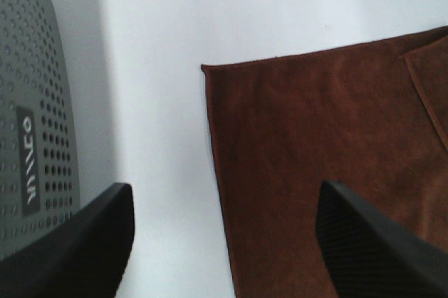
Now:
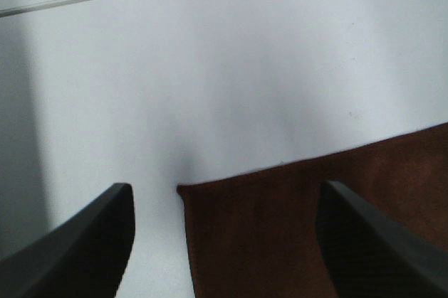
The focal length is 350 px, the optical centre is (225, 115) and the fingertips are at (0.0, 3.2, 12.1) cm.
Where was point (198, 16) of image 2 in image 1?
out of view
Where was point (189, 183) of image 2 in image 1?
[209, 64]
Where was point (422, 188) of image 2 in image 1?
[373, 78]
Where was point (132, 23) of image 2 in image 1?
out of view
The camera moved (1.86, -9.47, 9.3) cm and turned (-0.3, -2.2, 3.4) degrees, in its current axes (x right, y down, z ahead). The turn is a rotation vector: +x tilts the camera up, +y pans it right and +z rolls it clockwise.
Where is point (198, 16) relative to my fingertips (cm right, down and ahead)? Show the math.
In image 1: out of view, so can't triangulate
Estimated depth ~ 26.0 cm
Right of the camera = (x - centre x) * depth / focal length = (198 - 225) * 26.0 / 350 = -2.0 cm
Down from the camera = (y - centre y) * depth / focal length = (16 - 115) * 26.0 / 350 = -7.4 cm
Offset = (right, down, depth) - fingertips = (-2.0, -7.4, 26.0) - (0.0, 3.2, 12.1) = (-2.0, -10.6, 13.9) cm
Between the fingers? no
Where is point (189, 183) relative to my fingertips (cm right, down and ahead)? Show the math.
In image 1: (209, 64)
Lens distortion: small
With the camera's turn undone = (209, 64) rotated by (0.3, 2.2, -3.4) degrees = (219, 63)
Parallax in y = 63 - 183 = -120 px
Pixels from centre = 63 - 115 = -52 px
Depth = (focal length * move down - pixels from centre * move ahead) / parallax = (350 * (-9.47) - (-52) * 9.3) / (-120) = (-3314.5 - (-483.6)) / (-120) = -2830.9 / (-120) = 23.6 cm
Right of the camera = (x - centre x) * depth / focal length = (189 - 225) * 23.6 / 350 = -2.4 cm
Down from the camera = (y - centre y) * depth / focal length = (183 - 115) * 23.6 / 350 = 4.6 cm
Offset = (right, down, depth) - fingertips = (-2.4, 4.6, 23.6) - (0.0, 3.2, 12.1) = (-2.4, 1.4, 11.5) cm
Between the fingers? no
